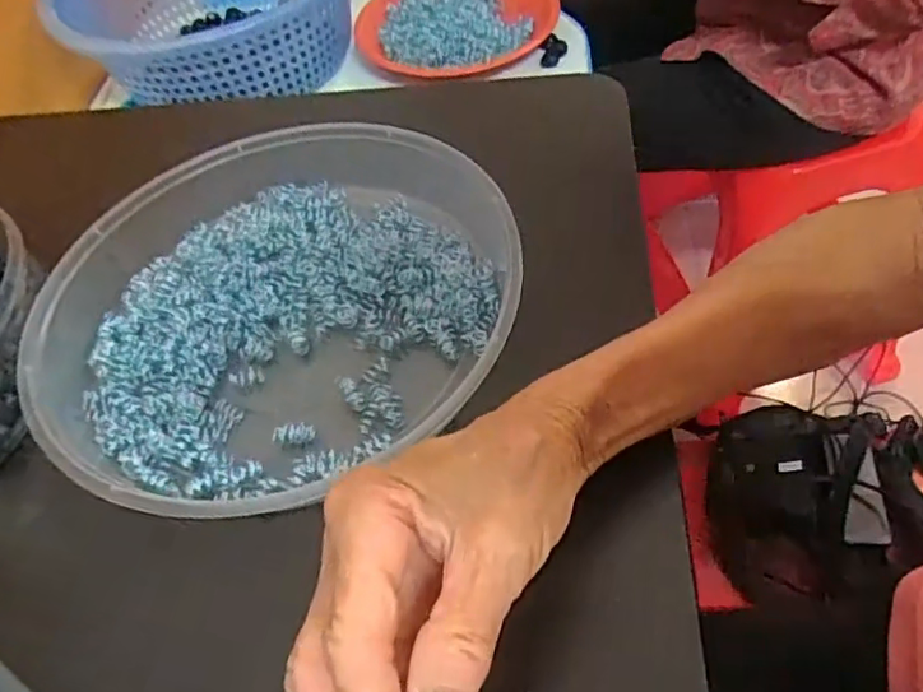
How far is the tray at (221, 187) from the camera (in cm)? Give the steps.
Opposite edges: (27, 316), (516, 313)
Physical size ≈ 24.9 cm
Apparent size = √((516 − 27)² + (316 − 313)²) = 489 px
Focal length ≈ 740 px
Distance from the camera = focal length × physical size ÷ apparent size = 740 × 24.9 ÷ 489 = 37.7 cm
